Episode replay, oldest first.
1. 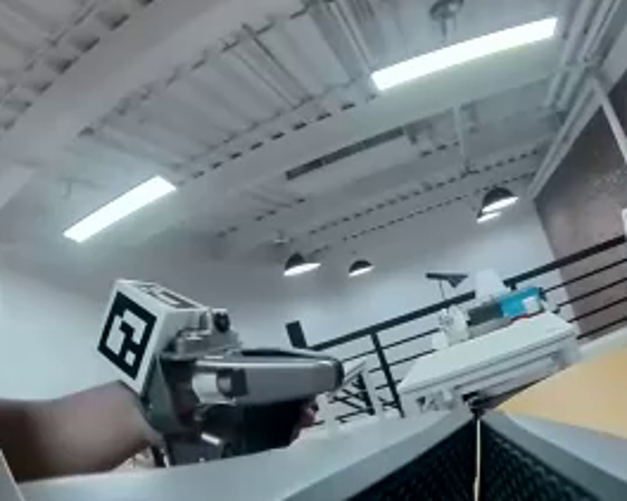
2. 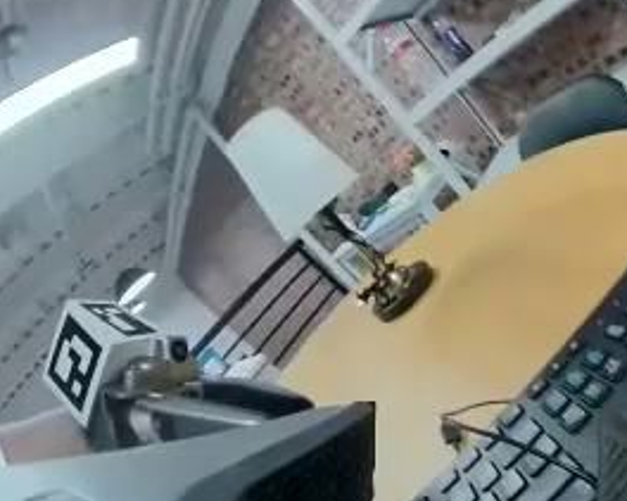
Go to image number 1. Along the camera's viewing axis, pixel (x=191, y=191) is 4.3 m out.
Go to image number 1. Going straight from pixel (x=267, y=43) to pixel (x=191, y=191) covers 2.2 m.
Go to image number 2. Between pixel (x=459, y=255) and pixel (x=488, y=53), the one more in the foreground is pixel (x=459, y=255).
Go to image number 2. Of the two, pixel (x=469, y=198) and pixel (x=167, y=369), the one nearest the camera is pixel (x=167, y=369).
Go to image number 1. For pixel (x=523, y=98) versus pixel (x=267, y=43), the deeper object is pixel (x=523, y=98).
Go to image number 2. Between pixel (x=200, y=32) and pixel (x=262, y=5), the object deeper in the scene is pixel (x=200, y=32).
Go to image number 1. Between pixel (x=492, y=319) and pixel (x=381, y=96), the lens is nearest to pixel (x=492, y=319).
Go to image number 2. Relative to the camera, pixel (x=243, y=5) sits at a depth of 2.6 m.
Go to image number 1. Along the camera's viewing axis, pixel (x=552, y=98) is 3.3 m out.
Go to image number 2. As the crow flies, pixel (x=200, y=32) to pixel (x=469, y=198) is 3.0 m.
